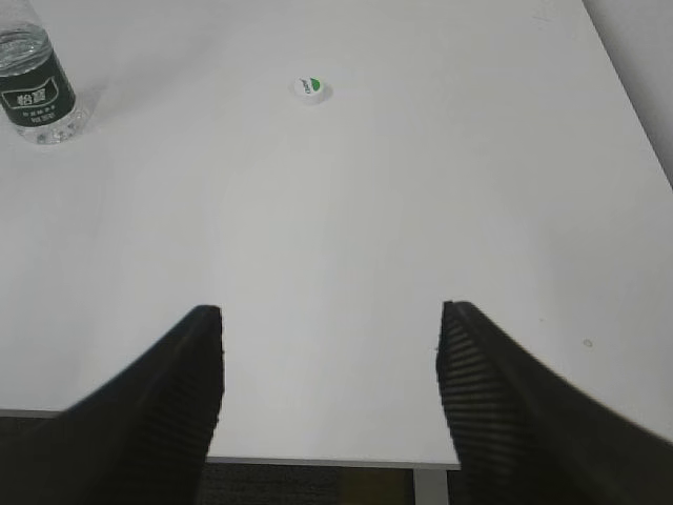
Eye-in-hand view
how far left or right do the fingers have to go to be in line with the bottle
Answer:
left 22.9 centimetres
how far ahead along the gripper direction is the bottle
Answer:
approximately 33.2 centimetres
